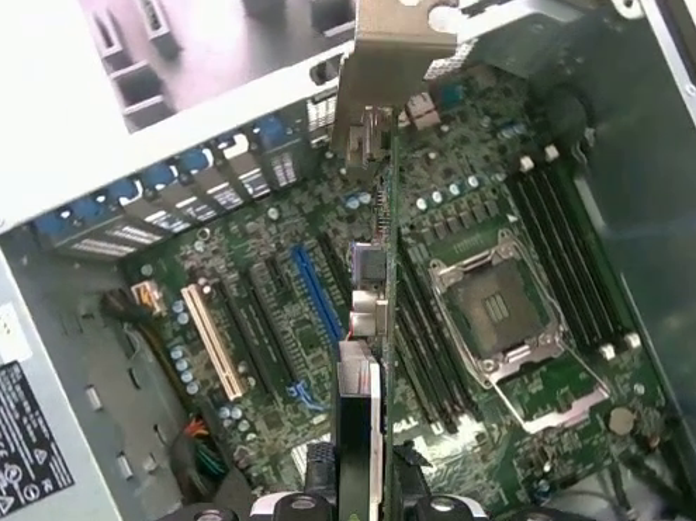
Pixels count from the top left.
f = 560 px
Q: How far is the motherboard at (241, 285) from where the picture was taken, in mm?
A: About 400 millimeters.
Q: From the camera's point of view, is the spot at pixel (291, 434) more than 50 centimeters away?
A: no
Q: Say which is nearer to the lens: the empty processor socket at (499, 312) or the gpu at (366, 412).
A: The gpu is closer.
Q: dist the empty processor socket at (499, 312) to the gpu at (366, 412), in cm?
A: I'd say 29.3 centimeters.
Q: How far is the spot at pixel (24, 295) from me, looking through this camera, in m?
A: Maybe 0.255 meters.
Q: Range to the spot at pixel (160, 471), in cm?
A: Depth: 31.2 centimeters.
